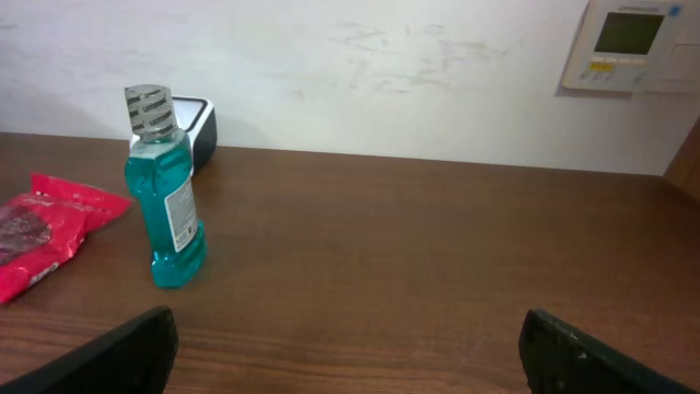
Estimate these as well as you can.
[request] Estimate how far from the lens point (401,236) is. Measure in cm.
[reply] 42.4 cm
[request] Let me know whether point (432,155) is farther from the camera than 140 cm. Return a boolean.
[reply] false
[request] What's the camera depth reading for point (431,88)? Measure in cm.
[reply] 57.9 cm
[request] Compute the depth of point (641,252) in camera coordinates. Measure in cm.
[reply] 42.9 cm
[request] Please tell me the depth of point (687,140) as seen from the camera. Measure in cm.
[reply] 60.8 cm
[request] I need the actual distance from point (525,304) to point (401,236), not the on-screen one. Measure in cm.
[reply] 14.7 cm
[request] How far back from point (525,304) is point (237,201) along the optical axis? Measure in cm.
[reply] 13.4 cm
